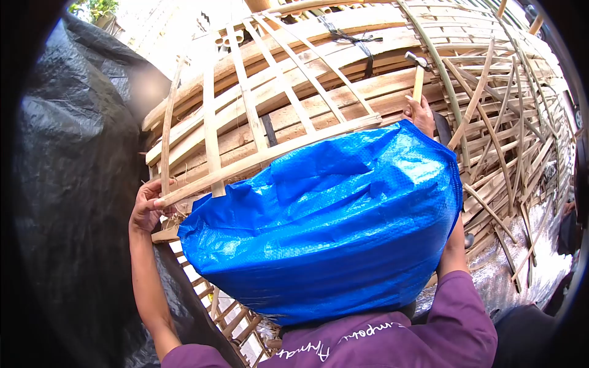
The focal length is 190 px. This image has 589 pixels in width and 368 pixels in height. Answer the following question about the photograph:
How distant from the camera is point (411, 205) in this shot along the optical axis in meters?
0.205

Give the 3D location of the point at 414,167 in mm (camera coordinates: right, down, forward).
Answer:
(146, -17, 212)

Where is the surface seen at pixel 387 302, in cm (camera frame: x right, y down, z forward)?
(16.6, 23.4, 27.9)

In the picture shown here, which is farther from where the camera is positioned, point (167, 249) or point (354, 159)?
point (167, 249)

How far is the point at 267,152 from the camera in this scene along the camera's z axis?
1.083ft

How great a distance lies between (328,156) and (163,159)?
31.7cm

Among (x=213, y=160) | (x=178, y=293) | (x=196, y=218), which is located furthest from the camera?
(x=178, y=293)

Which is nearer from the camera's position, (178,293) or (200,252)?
(200,252)

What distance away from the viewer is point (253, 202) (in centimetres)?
33.2

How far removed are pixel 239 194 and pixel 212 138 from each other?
0.393 feet

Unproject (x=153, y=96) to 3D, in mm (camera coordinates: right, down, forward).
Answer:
(-606, -344, 536)

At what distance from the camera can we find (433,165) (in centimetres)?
20.5

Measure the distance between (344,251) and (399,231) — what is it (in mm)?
76

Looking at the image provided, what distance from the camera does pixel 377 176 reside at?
24.2cm

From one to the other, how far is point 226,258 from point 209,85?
14.25 inches

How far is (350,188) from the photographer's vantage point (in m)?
0.272

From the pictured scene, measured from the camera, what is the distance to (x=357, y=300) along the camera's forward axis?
0.285m

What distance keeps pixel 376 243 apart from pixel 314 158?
0.162 m

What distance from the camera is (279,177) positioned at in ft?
1.059

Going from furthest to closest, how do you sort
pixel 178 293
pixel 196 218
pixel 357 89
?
pixel 178 293 > pixel 357 89 > pixel 196 218

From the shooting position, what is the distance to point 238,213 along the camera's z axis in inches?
13.68

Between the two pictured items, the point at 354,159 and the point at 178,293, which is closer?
the point at 354,159

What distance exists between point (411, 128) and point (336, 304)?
338 mm
